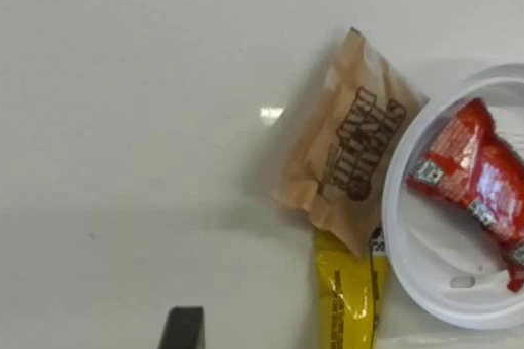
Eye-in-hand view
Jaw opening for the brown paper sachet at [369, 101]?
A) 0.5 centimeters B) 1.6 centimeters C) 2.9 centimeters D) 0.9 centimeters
C)
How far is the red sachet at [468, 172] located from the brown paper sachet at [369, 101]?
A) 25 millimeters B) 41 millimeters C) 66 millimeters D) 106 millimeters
B)
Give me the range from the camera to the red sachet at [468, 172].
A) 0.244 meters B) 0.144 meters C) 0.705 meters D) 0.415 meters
A)
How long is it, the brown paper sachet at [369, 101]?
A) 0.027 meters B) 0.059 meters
B)
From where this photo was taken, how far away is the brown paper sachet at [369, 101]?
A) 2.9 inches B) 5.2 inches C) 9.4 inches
C)
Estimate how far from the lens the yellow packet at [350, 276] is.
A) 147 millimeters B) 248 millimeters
B)
